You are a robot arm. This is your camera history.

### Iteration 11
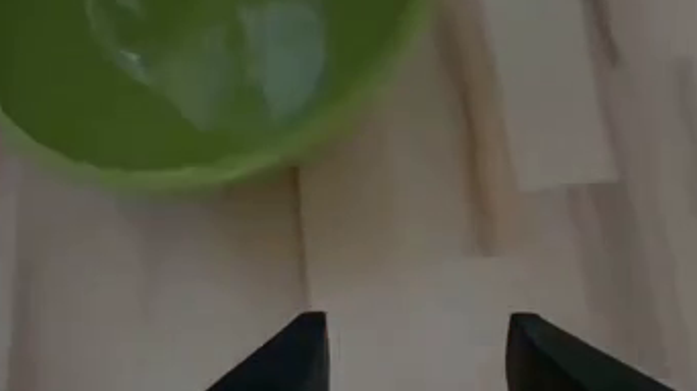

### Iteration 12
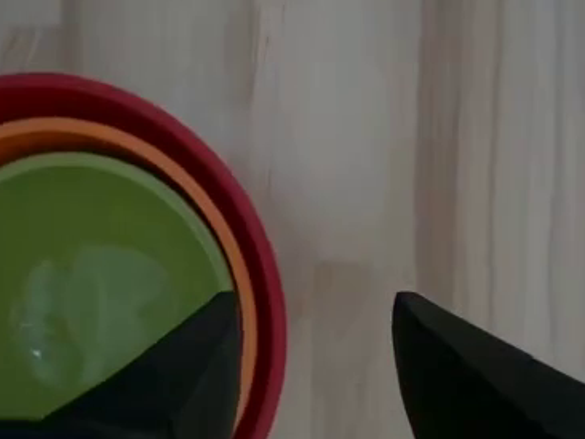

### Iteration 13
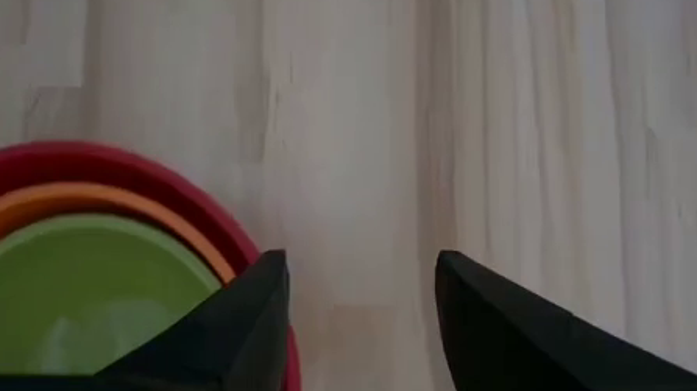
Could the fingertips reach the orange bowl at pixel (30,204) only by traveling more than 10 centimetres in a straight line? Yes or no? yes
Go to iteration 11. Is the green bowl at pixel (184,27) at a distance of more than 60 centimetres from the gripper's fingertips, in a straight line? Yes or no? no
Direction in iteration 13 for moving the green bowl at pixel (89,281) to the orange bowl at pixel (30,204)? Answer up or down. up
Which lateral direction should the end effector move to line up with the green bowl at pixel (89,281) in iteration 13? left
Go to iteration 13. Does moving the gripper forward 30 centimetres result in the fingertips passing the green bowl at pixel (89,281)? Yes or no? yes
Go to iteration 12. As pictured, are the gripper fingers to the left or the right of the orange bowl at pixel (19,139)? right
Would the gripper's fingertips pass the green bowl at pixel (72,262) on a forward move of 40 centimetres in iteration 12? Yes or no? yes
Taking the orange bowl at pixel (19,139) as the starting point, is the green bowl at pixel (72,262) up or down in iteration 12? down
